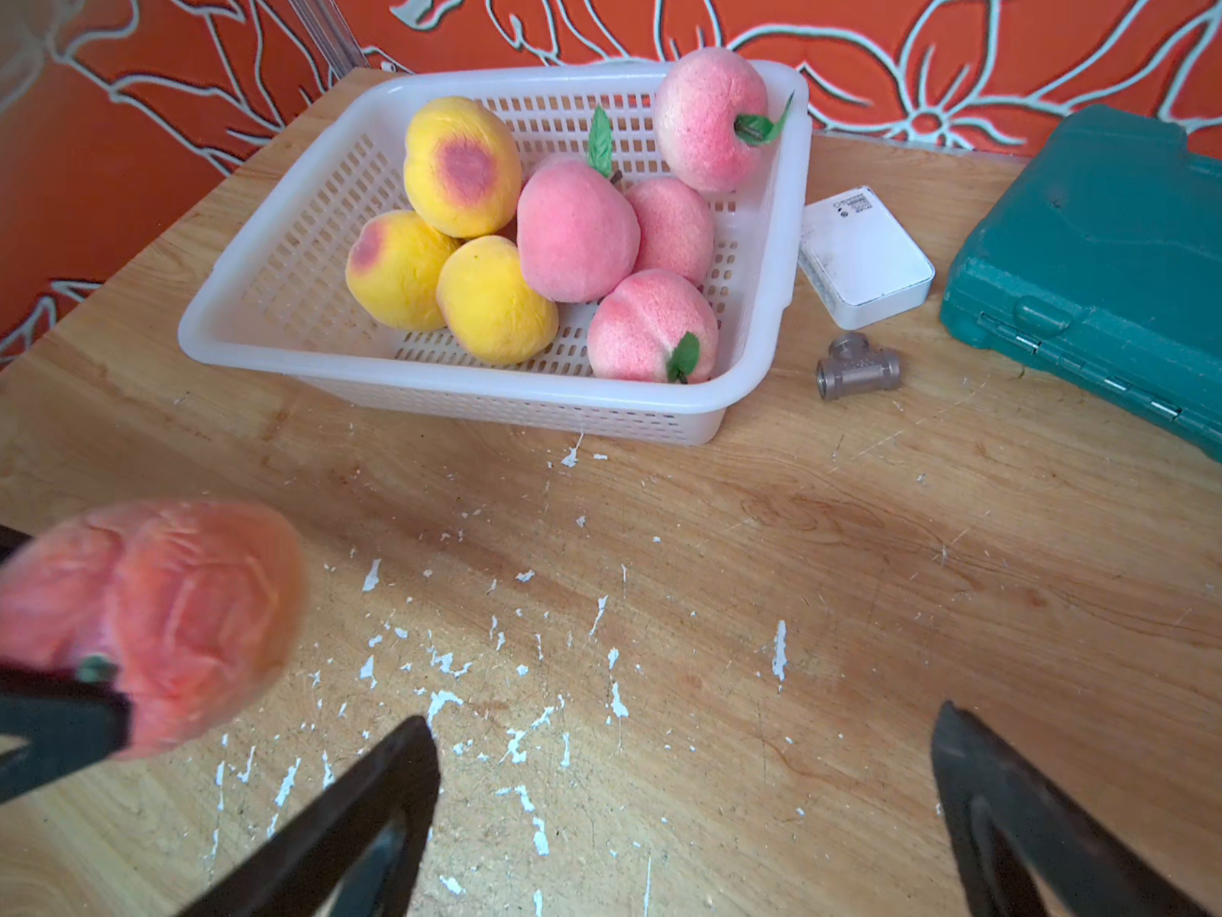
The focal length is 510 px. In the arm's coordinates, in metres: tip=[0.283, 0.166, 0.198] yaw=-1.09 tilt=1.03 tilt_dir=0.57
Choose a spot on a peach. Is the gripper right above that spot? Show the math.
Peach: pixel (653, 310)
Where the gripper would land: (738, 771)
Gap right in the picture ≈ -0.036 m
Gap up in the picture ≈ 0.210 m
Picture right, in the arm's axes = (cos(yaw), sin(yaw)) = (cos(-1.09), sin(-1.09)) = (0.462, -0.887)
Picture up, in the arm's axes = (-sin(yaw), cos(yaw)) = (0.887, 0.462)
Move = gap right × picture right + gap up × picture up = -0.036 × (0.462, -0.887) + 0.210 × (0.887, 0.462) = (0.170, 0.129) m
Target = tip + move = (0.283, 0.166) + (0.170, 0.129) = (0.453, 0.295) m
Length of the move = √(0.170² + 0.129²) = 0.213 m
Lined up (within 0.02 m)? 0.213 ≥ 0.02, so no
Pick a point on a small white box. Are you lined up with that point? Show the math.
Small white box: pixel (867, 269)
Where the gripper would land: (738, 771)
Gap right in the picture ≈ 0.103 m
Gap up in the picture ≈ 0.284 m
Picture right, in the arm's axes = (cos(yaw), sin(yaw)) = (cos(-1.09), sin(-1.09)) = (0.462, -0.887)
Picture up, in the arm's axes = (-sin(yaw), cos(yaw)) = (0.887, 0.462)
Move = gap right × picture right + gap up × picture up = 0.103 × (0.462, -0.887) + 0.284 × (0.887, 0.462) = (0.299, 0.040) m
Target = tip + move = (0.283, 0.166) + (0.299, 0.040) = (0.582, 0.206) m
Length of the move = √(0.299² + 0.040²) = 0.302 m
Lined up (within 0.02 m)? 0.302 ≥ 0.02, so no
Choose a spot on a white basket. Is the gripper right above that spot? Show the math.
White basket: pixel (271, 316)
Where the gripper would land: (738, 771)
Gap right in the picture ≈ -0.295 m
Gap up in the picture ≈ 0.237 m
Picture right, in the arm's axes = (cos(yaw), sin(yaw)) = (cos(-1.09), sin(-1.09)) = (0.462, -0.887)
Picture up, in the arm's axes = (-sin(yaw), cos(yaw)) = (0.887, 0.462)
Move = gap right × picture right + gap up × picture up = -0.295 × (0.462, -0.887) + 0.237 × (0.887, 0.462) = (0.074, 0.371) m
Target = tip + move = (0.283, 0.166) + (0.074, 0.371) = (0.357, 0.537) m
Length of the move = √(0.074² + 0.371²) = 0.378 m
Lined up (within 0.02 m)? 0.378 ≥ 0.02, so no
